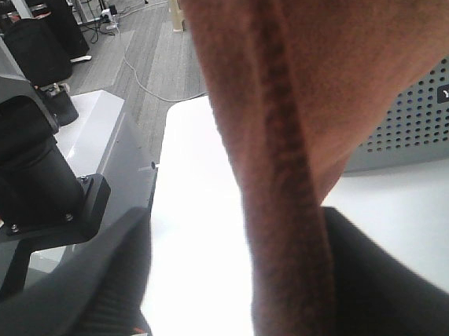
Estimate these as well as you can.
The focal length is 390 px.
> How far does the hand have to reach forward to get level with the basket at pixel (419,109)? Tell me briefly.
Approx. 30.0cm.
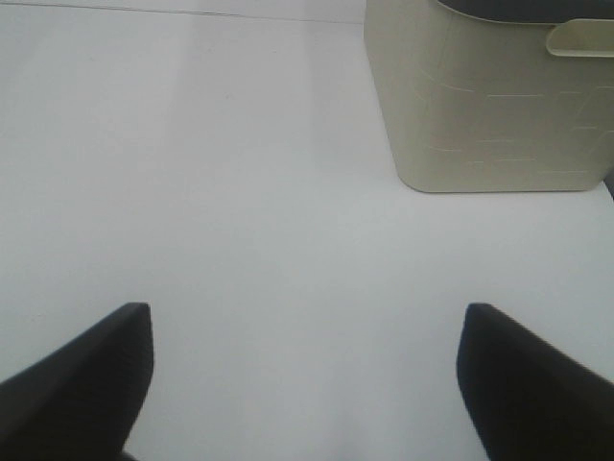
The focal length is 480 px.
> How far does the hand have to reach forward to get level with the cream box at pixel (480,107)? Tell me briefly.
Approx. 29.7cm.
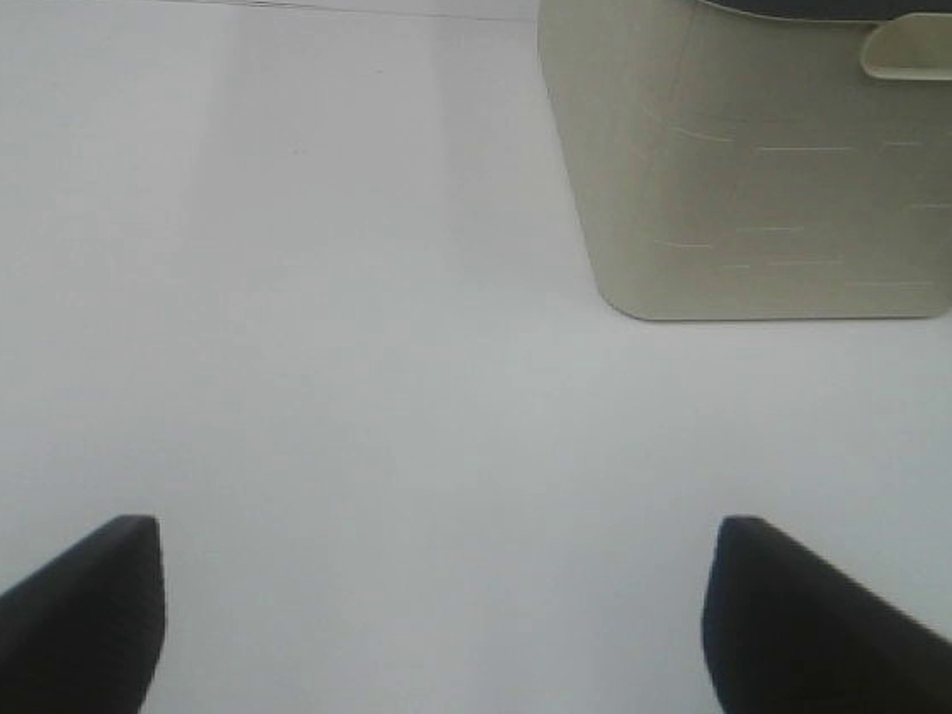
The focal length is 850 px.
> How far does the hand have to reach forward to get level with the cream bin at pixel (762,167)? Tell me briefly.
Approx. 29.8cm.
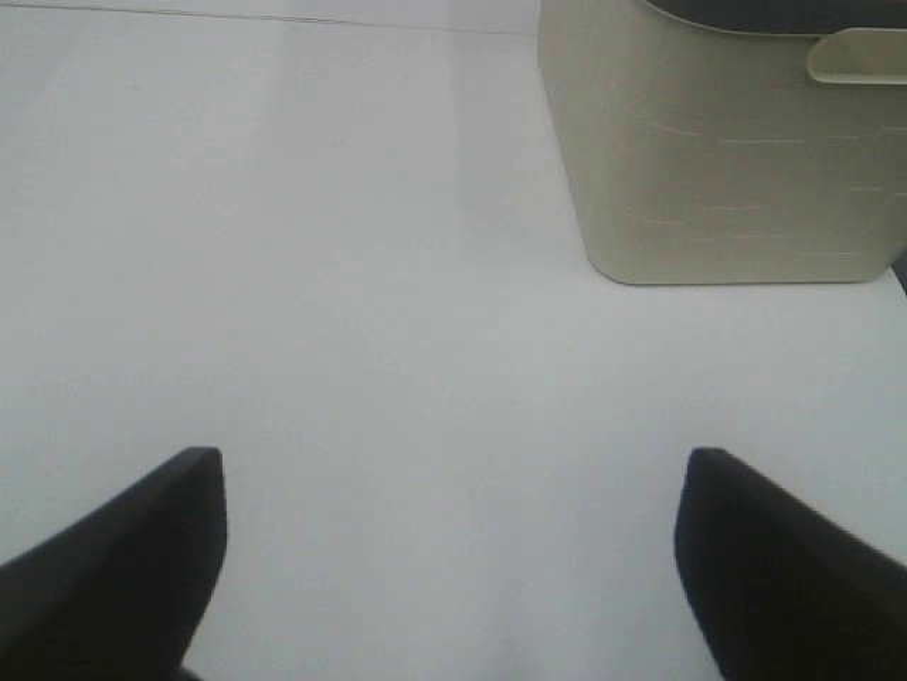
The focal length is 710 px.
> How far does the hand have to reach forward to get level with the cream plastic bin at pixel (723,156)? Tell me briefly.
Approx. 29.8cm.
